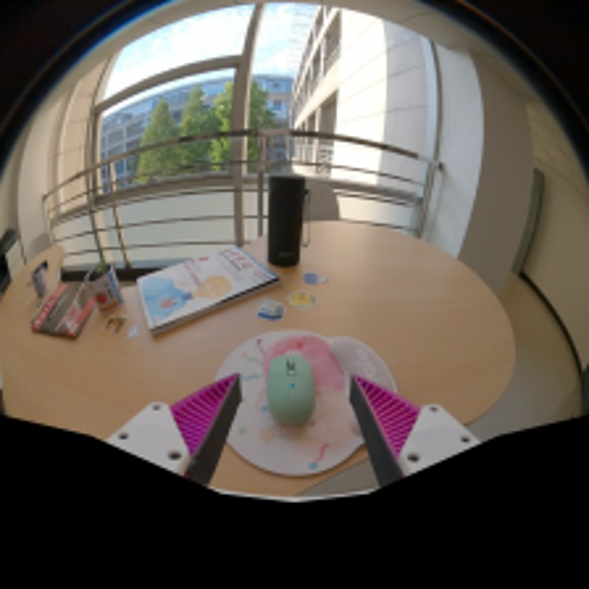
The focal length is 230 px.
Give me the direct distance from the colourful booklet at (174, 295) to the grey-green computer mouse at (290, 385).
Roughly 29.9 cm.
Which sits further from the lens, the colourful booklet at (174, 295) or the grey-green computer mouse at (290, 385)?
The colourful booklet.
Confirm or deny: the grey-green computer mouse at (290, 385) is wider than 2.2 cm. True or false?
True.
